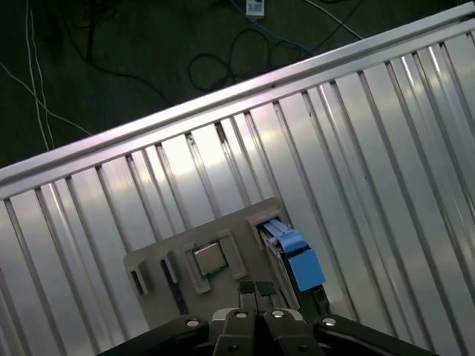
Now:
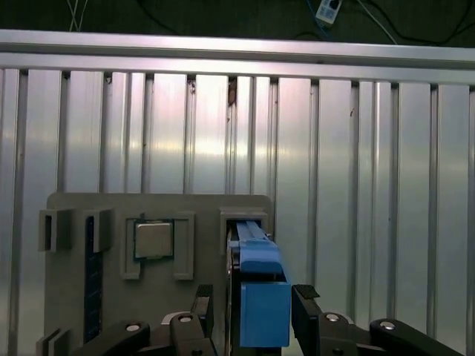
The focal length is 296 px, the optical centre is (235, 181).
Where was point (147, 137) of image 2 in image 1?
[174, 188]
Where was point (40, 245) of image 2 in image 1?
[136, 293]
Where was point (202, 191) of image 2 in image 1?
[228, 211]
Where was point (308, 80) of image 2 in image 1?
[270, 103]
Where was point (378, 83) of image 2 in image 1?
[320, 85]
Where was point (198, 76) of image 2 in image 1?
[192, 132]
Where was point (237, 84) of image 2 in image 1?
[222, 126]
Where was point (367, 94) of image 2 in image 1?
[315, 96]
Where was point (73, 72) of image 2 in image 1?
[103, 164]
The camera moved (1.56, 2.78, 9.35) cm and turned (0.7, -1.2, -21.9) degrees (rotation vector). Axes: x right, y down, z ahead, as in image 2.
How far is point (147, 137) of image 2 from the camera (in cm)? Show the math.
In image 1: (174, 188)
Lens distortion: small
With the camera's turn undone = (174, 188) rotated by (-0.7, 1.2, 21.9) degrees = (181, 169)
Disparity in x = 181 − 147 = 34 px
Pixels from centre = 181 − 235 = -54 px
Depth = (focal length × move right − pixels from centre × move ahead) / disparity = (296 × 1.56 − (-54) × 9.35) / 34 = (461.76 − (-504.9)) / 34 = 966.66 / 34 = 28.4 cm
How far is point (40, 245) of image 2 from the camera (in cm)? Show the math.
In image 1: (136, 293)
Lens distortion: small
With the camera's turn undone = (136, 293) rotated by (-0.7, 1.2, 21.9) degrees = (107, 252)
Disparity in x = 107 − 40 = 67 px
Pixels from centre = 107 − 235 = -128 px
Depth = (focal length × move right − pixels from centre × move ahead) / disparity = (296 × 1.56 − (-128) × 9.35) / 67 = (461.76 − (-1196.8)) / 67 = 1658.56 / 67 = 24.8 cm
